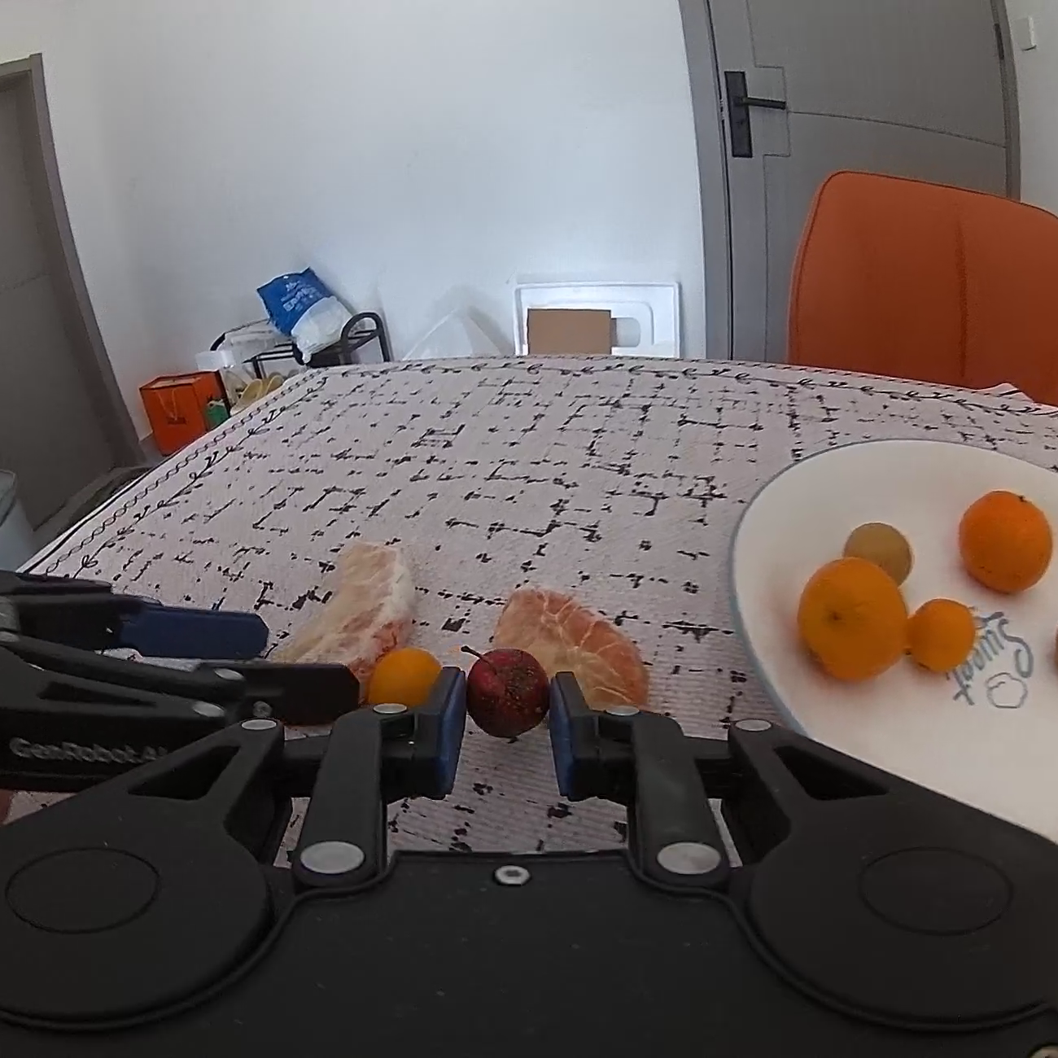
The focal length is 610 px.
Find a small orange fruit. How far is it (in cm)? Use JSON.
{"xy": [850, 608], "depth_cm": 15.5}
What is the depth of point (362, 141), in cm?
151.8
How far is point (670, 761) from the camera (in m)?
0.079
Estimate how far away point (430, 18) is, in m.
1.229
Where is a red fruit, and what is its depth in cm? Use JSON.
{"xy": [505, 681], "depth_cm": 12.9}
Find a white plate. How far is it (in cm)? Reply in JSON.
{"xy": [1003, 736], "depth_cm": 13.8}
